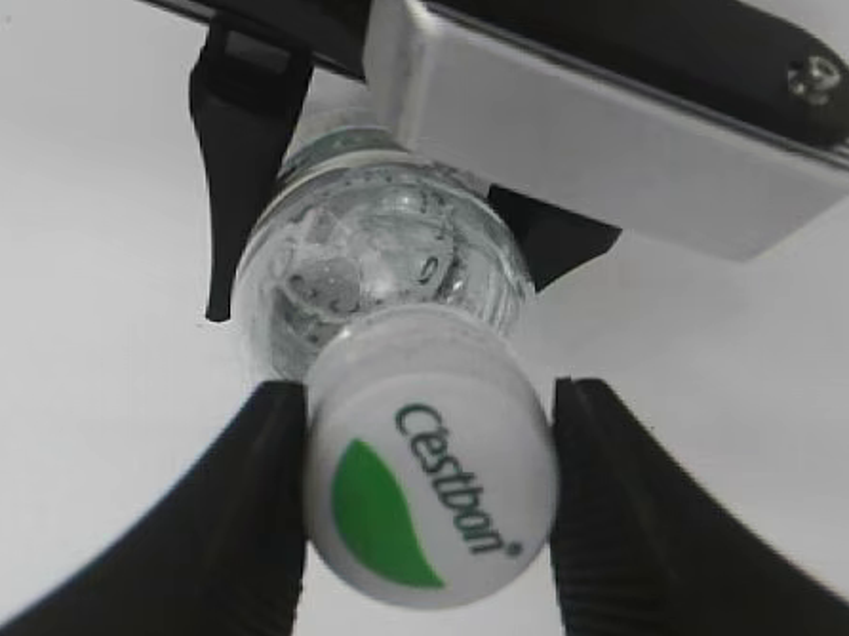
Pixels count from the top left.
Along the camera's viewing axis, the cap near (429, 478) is 4.1 in out.
